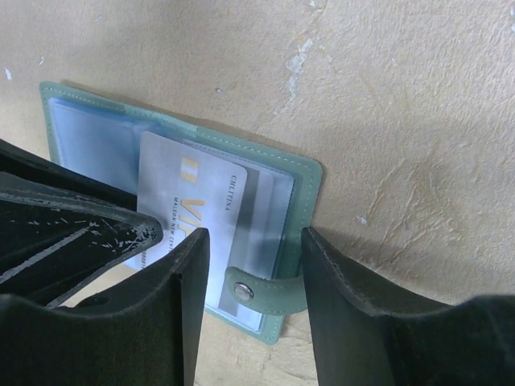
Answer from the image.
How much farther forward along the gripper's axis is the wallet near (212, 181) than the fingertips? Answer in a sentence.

The axial distance from the jaws to the wallet near (212, 181) is 2.2 centimetres.

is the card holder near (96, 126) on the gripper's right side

no

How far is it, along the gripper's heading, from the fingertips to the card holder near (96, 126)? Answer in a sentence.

Along the gripper's pointing direction, the card holder near (96, 126) lies ahead of the fingertips by 5.9 centimetres.

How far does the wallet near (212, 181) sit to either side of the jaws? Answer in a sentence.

The TCP must translate sideways to align with the wallet near (212, 181), by 1.9 centimetres to the left.

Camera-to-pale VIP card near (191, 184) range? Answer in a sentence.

Relative to the camera, the pale VIP card near (191, 184) sits at a depth of 16.2 centimetres.

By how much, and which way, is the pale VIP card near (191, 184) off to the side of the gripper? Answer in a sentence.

Taken left-right from the claw, the pale VIP card near (191, 184) is located 2.9 centimetres to the left.

